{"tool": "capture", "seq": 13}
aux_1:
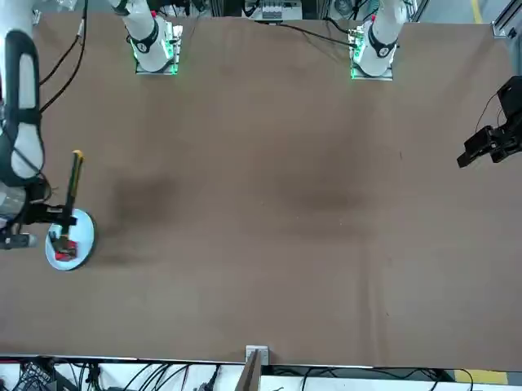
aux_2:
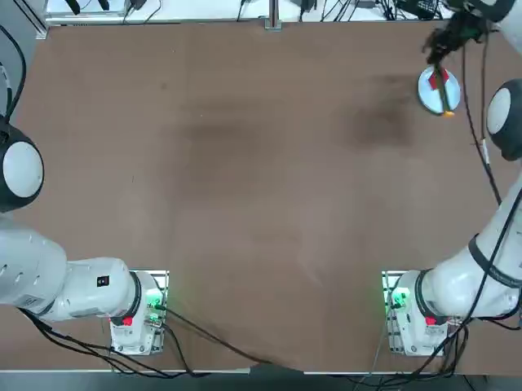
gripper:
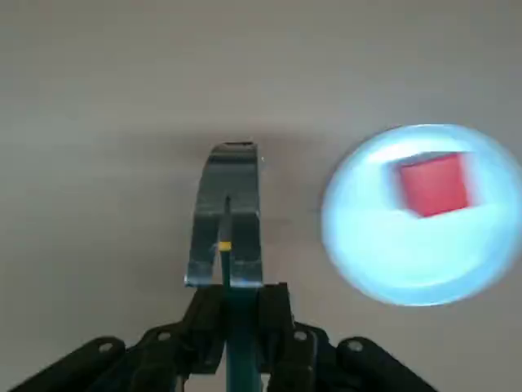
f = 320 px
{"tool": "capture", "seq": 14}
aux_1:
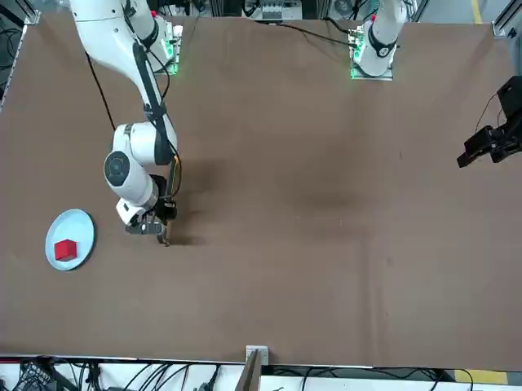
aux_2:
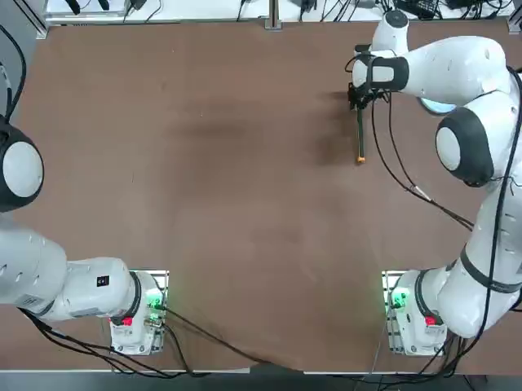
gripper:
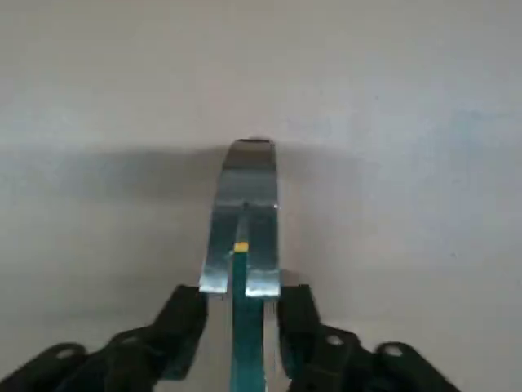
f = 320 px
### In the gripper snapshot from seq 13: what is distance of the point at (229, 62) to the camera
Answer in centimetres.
Estimated at 31.7 cm.

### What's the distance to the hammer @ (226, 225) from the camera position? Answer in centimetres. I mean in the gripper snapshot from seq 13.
11.5 cm from the camera.

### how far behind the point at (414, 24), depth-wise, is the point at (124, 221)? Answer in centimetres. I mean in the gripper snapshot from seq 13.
It's 6.5 cm farther away.

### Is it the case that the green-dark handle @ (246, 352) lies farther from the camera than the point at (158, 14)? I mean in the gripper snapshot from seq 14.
nope

